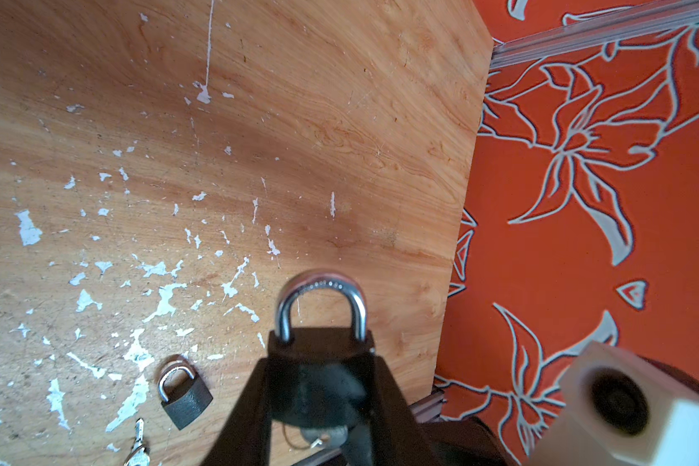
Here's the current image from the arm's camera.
<question>Suppose a person claims the silver shackle is closer to the lens than the dark padlock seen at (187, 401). Is that person wrong or right?</question>
<answer>right</answer>
<question>If they were exactly equal in size, which would fill more of the frame: the silver shackle or the dark padlock?</question>
<answer>the silver shackle</answer>
<question>Project the centers of the silver shackle and the dark padlock onto the image's horizontal axis. Which end of the resulting interval, right or left, comes from the dark padlock?</question>
<answer>left</answer>
<question>If a divider were set up midway between the silver shackle and the dark padlock, which compartment would the dark padlock end up in, from the camera's view: right or left?</question>
<answer>left</answer>
